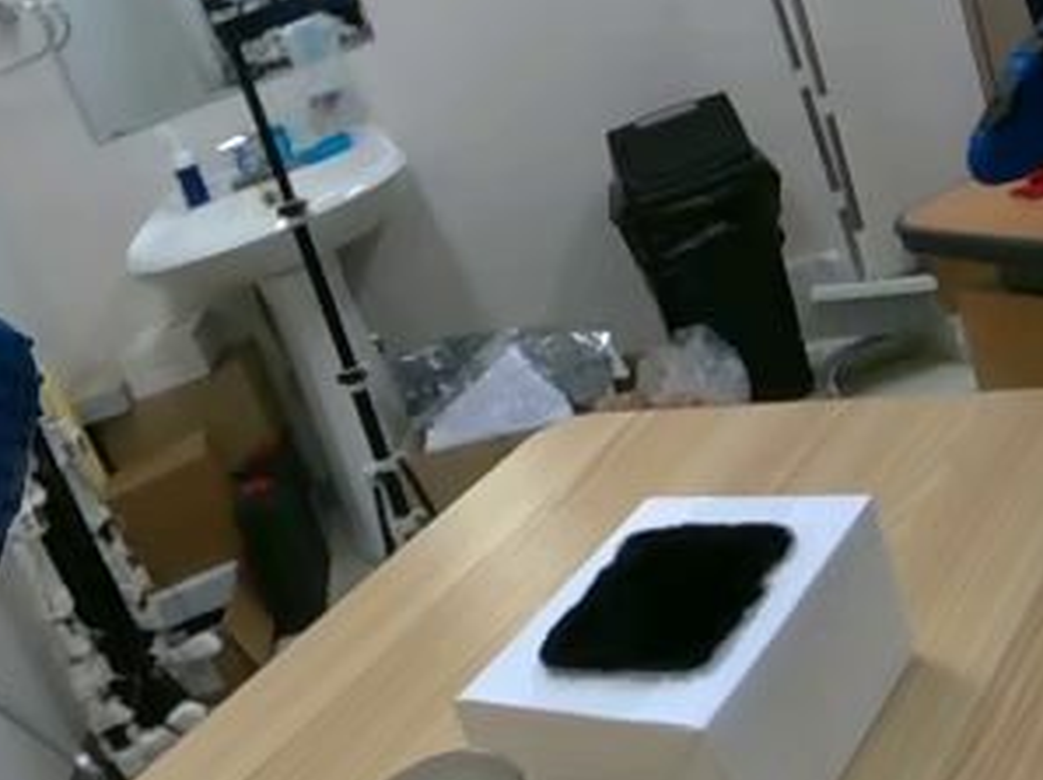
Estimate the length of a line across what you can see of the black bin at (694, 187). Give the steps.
Actual size ≈ 26.0 cm
Opposite edges: (641, 266), (782, 241)
Size in the image = √((782 - 641)² + (266 - 241)²) = 143 px
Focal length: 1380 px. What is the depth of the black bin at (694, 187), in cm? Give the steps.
Depth = focal length · actual size / size in the image = 1380 · 26.0 / 143 = 250.9 cm
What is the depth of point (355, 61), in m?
2.645
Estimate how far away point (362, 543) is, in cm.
274.8
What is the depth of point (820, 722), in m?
0.514
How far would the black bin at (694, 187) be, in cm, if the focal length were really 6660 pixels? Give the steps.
Depth = focal length · actual size / size in the image = 6660 · 26.0 / 143 = 1210.9 cm
